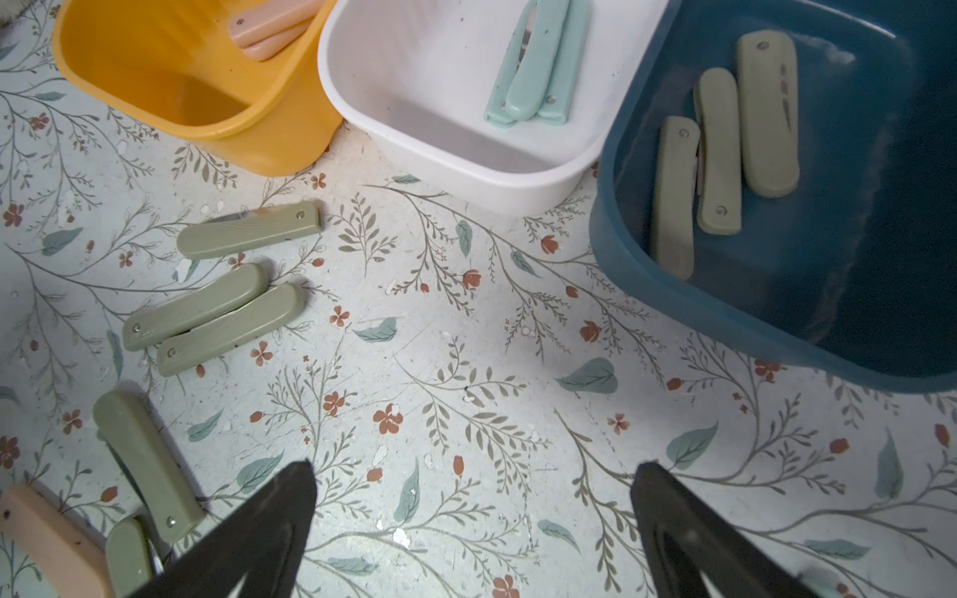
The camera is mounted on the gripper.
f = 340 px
<question>What is the current distance between the fingertips and the white box near 466,171? Round it. Use a full sentence.</question>
<answer>From the end effector fingertips to the white box near 466,171 it is 5 inches.</answer>
